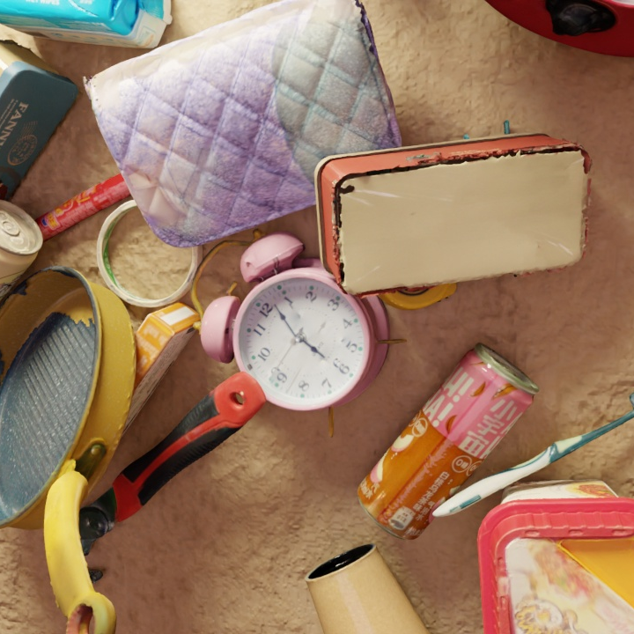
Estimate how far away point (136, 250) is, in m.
0.635
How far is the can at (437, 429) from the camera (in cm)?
58.8
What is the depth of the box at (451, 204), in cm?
52.7
